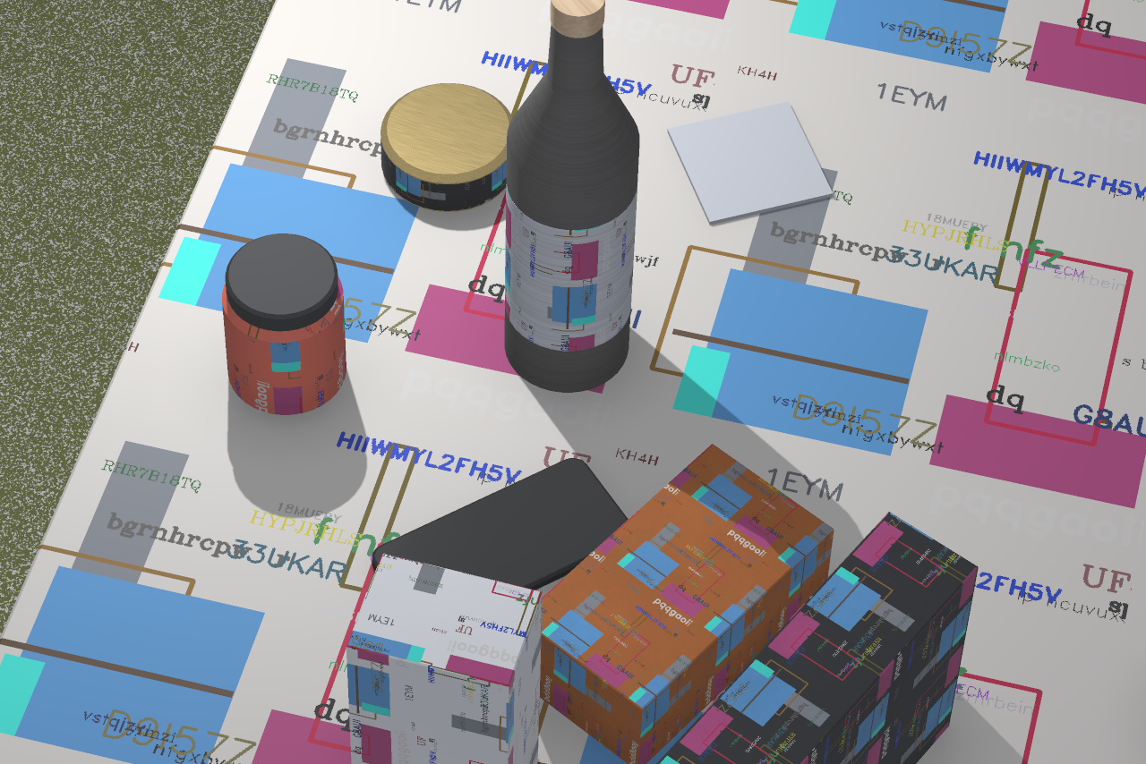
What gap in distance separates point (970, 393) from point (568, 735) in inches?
13.72

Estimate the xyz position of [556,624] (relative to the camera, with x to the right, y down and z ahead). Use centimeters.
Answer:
(-0.9, 13.5, 205.9)

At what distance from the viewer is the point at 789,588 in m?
2.101

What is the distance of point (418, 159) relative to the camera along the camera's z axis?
231.0cm

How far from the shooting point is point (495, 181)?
2.320 metres

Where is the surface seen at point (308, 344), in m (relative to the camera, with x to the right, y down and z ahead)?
(-0.155, -0.022, 2.173)

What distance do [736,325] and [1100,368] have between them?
0.732ft

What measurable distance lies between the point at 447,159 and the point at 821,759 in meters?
0.552

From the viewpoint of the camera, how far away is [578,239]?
83.90 inches

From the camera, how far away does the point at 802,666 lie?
6.345 ft

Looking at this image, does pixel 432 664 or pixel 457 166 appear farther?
pixel 457 166

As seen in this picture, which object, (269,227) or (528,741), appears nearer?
(528,741)

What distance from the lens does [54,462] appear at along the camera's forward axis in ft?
10.363

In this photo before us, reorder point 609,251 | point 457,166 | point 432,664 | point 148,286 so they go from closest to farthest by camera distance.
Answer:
point 432,664 → point 609,251 → point 457,166 → point 148,286

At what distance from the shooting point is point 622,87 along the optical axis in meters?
2.400

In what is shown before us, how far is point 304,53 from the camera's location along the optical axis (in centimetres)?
241.2

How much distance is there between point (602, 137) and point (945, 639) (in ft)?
1.125
